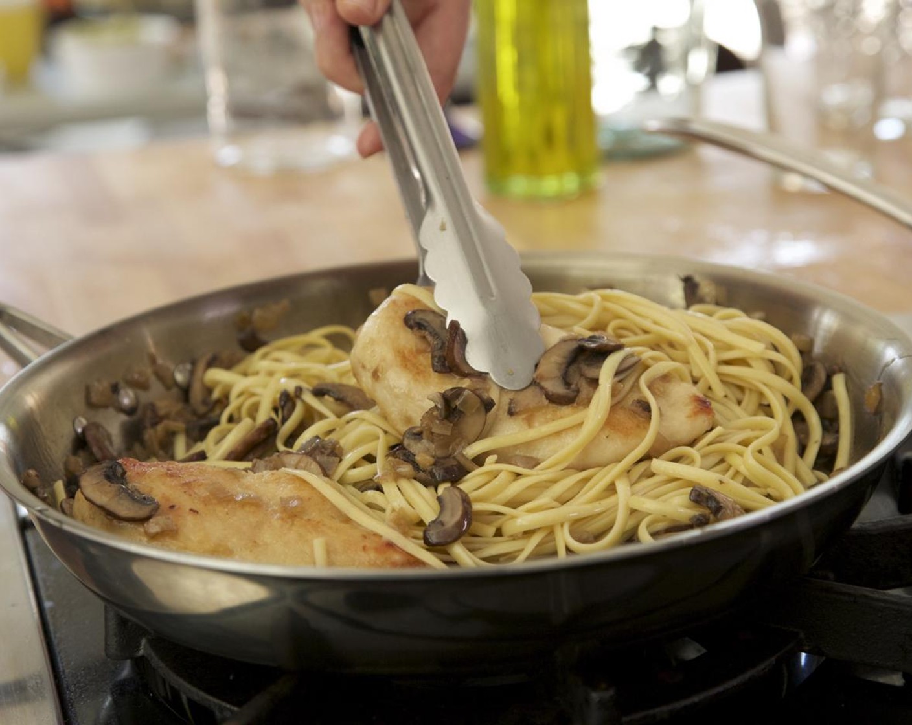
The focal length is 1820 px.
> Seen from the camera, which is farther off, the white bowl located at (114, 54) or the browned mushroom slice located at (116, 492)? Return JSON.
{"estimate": "white bowl"}
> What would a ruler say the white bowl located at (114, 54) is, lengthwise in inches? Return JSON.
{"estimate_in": 5.4}
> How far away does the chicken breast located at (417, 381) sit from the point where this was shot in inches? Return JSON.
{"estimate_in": 25.3}
